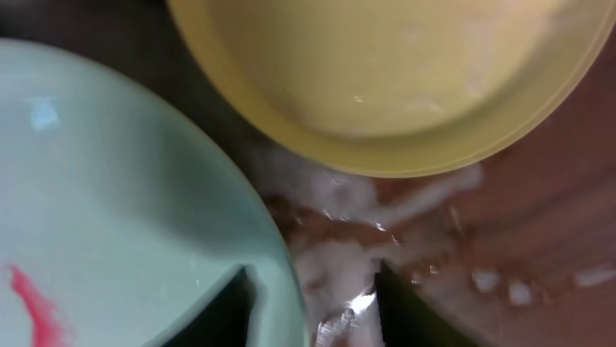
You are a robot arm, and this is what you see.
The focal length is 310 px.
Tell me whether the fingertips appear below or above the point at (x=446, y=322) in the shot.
The fingertips appear above the point at (x=446, y=322) in the shot.
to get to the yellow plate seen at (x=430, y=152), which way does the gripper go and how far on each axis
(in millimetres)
Shift 57 mm right, 20 mm up and 61 mm forward.
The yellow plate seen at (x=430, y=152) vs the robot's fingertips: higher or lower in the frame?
In the frame, the yellow plate seen at (x=430, y=152) appears higher than the robot's fingertips.
